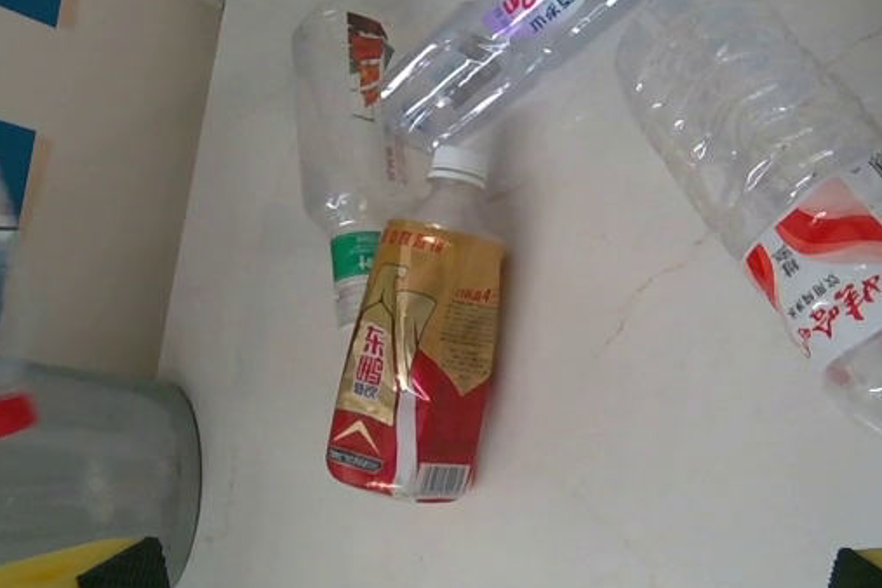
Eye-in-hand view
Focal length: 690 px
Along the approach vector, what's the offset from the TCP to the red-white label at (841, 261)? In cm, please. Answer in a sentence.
The red-white label at (841, 261) lies ahead of the gripper tips, along the gripper axis, by 11.6 cm.
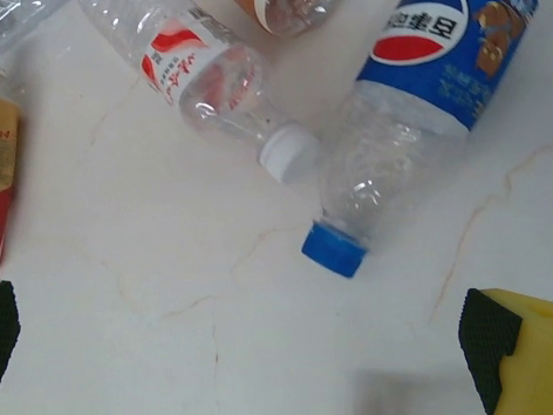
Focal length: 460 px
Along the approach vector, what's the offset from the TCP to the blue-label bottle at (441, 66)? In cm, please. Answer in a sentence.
The blue-label bottle at (441, 66) lies ahead of the gripper tips, along the gripper axis, by 14.4 cm.
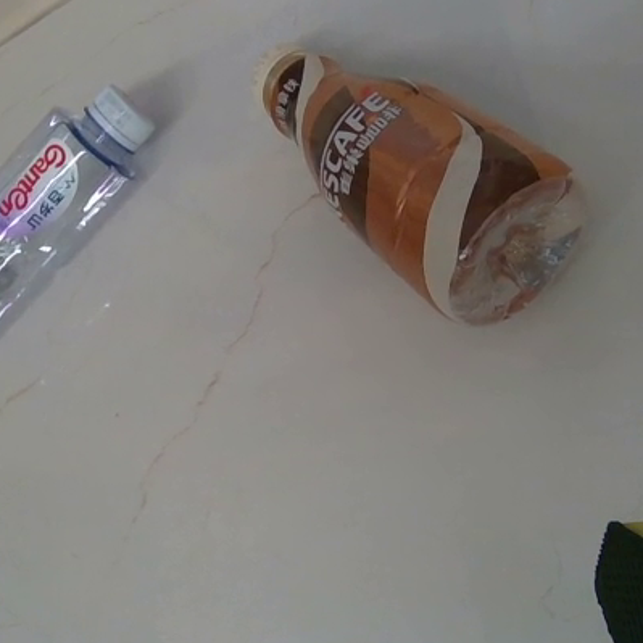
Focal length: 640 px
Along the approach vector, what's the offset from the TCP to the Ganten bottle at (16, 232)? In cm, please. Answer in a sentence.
The Ganten bottle at (16, 232) lies ahead of the gripper tips, along the gripper axis, by 23.9 cm.
